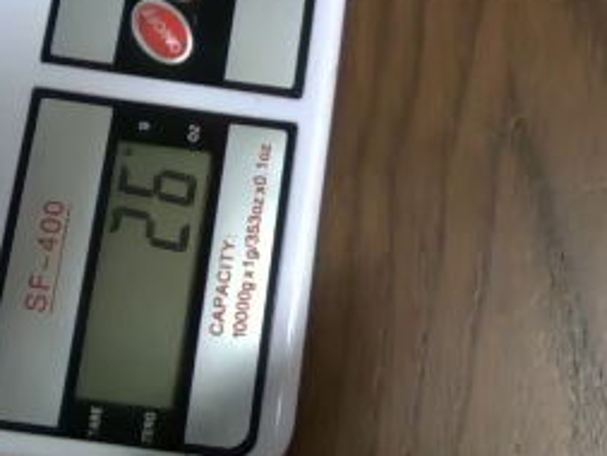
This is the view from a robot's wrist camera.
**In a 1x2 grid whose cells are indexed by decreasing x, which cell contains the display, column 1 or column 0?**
column 1

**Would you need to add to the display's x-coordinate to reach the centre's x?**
yes

